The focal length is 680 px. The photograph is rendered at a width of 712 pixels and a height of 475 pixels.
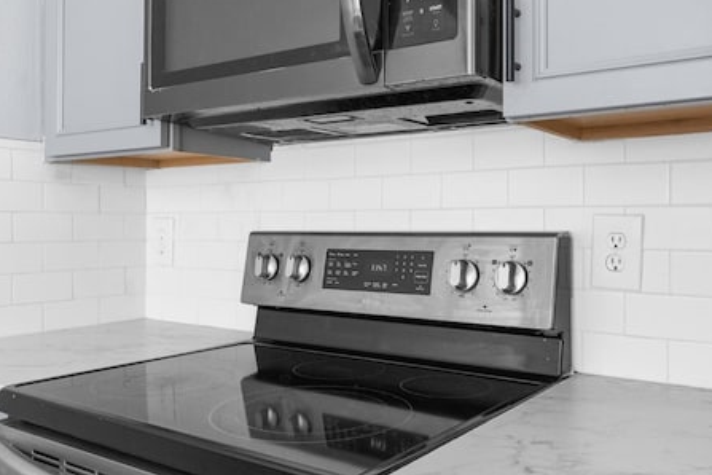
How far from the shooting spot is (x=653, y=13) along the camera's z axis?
91 cm

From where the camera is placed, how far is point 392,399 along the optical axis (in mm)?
1148

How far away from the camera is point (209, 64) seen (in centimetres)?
135

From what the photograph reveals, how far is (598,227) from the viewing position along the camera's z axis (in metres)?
1.27

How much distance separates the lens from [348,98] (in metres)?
1.22

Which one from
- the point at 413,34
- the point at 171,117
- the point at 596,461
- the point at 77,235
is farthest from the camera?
the point at 77,235

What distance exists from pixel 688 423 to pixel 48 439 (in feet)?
3.23

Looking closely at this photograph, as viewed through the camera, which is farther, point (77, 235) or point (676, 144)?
point (77, 235)

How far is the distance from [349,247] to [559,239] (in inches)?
18.7

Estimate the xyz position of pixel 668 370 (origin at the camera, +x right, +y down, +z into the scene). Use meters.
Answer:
(0.56, 0.24, 1.21)

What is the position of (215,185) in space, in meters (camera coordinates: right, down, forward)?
(-0.39, -0.15, 1.93)

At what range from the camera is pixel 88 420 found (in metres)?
1.08

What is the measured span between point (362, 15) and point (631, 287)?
689mm

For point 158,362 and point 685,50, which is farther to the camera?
point 158,362

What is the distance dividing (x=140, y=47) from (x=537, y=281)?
102 cm

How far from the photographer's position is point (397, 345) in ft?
4.65

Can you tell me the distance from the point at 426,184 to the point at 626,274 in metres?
0.47

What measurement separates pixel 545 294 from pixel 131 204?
133cm

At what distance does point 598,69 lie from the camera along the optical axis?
955 millimetres

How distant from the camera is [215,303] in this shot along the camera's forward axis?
6.33 feet

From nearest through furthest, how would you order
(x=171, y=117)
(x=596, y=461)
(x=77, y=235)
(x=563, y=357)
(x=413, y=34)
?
(x=596, y=461), (x=413, y=34), (x=563, y=357), (x=171, y=117), (x=77, y=235)

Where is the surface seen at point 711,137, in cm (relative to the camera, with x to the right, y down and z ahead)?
(62, -17, 115)
